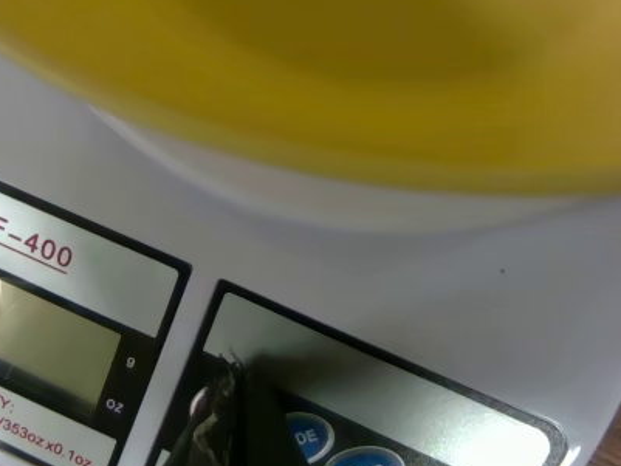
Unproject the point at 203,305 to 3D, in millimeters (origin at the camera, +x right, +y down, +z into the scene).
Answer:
(-20, 14, 94)

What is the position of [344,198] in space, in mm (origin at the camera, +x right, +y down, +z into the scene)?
(5, -6, 83)

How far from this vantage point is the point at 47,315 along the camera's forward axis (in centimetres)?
9.6

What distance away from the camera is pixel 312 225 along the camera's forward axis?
90 mm

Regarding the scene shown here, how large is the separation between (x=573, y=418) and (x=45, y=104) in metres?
0.112

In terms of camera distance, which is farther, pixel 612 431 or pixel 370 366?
pixel 612 431

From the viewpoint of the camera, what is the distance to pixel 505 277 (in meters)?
0.092

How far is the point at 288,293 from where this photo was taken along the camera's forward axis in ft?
0.305

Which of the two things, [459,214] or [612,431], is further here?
[612,431]

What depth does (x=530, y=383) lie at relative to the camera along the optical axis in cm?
9.5

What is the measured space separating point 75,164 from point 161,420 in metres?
0.053

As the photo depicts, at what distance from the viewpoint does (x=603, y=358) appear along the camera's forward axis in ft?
0.309

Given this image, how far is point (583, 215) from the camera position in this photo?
9.1 cm

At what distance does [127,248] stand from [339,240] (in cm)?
4.0

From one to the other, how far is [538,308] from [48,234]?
92 mm

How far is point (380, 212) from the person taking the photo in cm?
8.5

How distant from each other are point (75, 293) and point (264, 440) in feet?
0.168

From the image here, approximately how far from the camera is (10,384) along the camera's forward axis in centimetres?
9.9

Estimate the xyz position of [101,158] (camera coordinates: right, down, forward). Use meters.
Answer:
(-0.039, -0.014, 0.091)

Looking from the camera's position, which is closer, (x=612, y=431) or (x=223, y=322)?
(x=223, y=322)

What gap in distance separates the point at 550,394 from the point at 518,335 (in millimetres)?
12
